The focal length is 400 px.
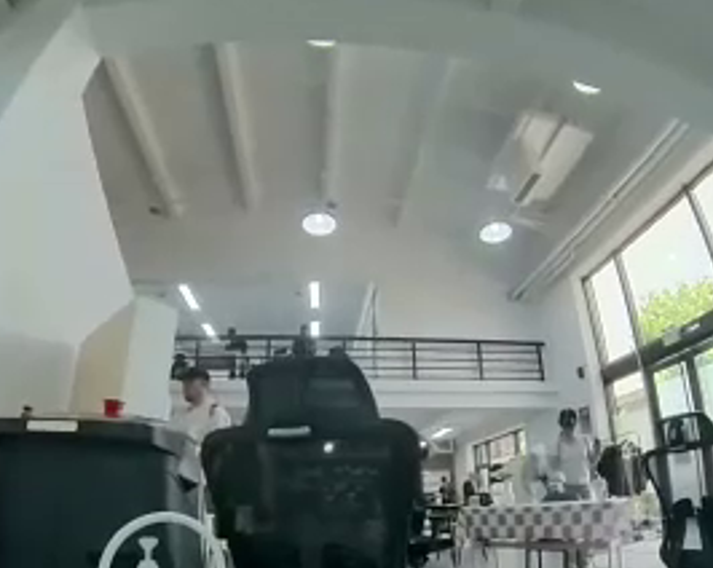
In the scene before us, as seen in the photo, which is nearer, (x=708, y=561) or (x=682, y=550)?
(x=708, y=561)

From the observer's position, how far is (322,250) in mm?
6932

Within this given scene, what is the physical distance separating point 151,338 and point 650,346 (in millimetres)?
5850

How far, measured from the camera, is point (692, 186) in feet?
14.164

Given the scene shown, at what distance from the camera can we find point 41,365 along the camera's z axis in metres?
2.060

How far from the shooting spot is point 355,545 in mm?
731

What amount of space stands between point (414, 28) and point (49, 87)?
1164 millimetres

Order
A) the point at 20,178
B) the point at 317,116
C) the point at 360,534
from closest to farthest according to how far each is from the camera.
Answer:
1. the point at 360,534
2. the point at 20,178
3. the point at 317,116

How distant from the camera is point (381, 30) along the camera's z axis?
4.534 feet

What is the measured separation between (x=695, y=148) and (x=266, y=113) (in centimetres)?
538.2

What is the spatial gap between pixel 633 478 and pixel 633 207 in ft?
11.662

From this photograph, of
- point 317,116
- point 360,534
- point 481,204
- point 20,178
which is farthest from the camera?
point 481,204

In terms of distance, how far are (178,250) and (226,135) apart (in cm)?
209.0

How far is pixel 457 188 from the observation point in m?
6.406

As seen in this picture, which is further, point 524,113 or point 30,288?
point 524,113

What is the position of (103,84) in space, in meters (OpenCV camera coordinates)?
(-3.220, -2.783, 4.813)

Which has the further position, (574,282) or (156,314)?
(574,282)

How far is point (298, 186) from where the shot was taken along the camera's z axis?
6.970 metres

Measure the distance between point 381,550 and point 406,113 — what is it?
18.368ft

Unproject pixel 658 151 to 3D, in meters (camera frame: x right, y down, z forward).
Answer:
(3.493, -1.751, 4.265)

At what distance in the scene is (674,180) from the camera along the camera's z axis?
434.2 cm

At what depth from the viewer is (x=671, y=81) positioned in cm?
141.0

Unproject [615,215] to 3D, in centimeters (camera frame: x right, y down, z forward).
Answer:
(362.1, -112.4, 534.9)
